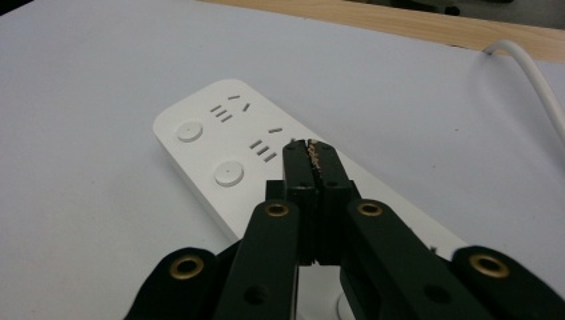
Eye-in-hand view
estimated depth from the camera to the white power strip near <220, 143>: 0.167m
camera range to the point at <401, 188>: 0.173m
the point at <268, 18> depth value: 0.344m
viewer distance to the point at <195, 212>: 0.176m
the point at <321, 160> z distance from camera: 0.096m
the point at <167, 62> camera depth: 0.302m
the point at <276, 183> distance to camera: 0.098m
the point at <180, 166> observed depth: 0.161m
